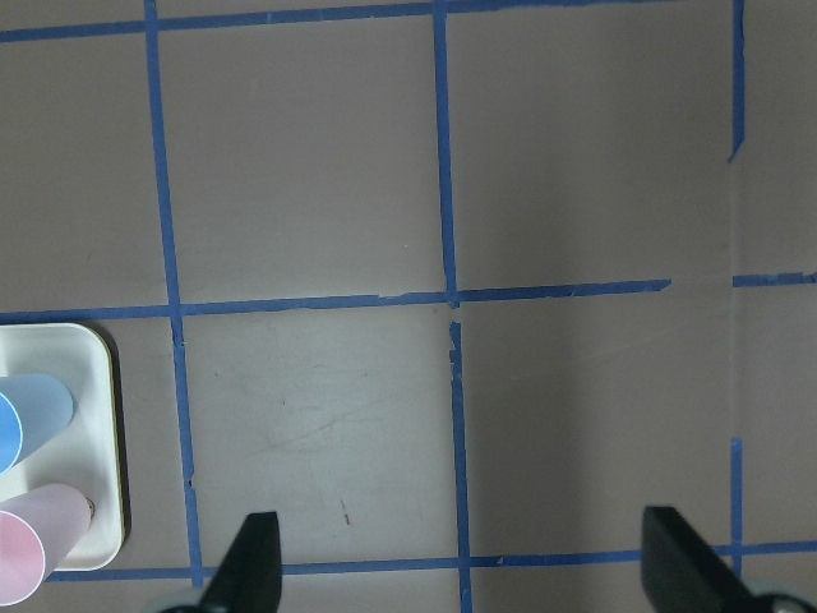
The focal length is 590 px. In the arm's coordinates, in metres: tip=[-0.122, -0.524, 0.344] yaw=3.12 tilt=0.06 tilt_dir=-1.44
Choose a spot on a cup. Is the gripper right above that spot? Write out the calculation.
Cup: pixel (46, 520)
Going straight down, the gripper lands at: (433, 353)
Offset right in the image ≈ -0.307 m
Offset up in the image ≈ -0.118 m
Image right, in the arm's axes = (cos(yaw), sin(yaw)) = (cos(3.12), sin(3.12)) = (-1.000, 0.022)
Image up, in the arm's axes = (-sin(yaw), cos(yaw)) = (-0.022, -1.000)
Move = offset right × image right + offset up × image up = -0.307 × (-1.000, 0.022) + (-0.118) × (-0.022, -1.000) = (0.310, 0.111) m
Target = tip + move = (-0.122, -0.524) + (0.310, 0.111) = (0.188, -0.413) m
Length of the move = √(0.310² + 0.111²) = 0.329 m
Lined up (within 0.02 m)? 0.329 ≥ 0.02, so no
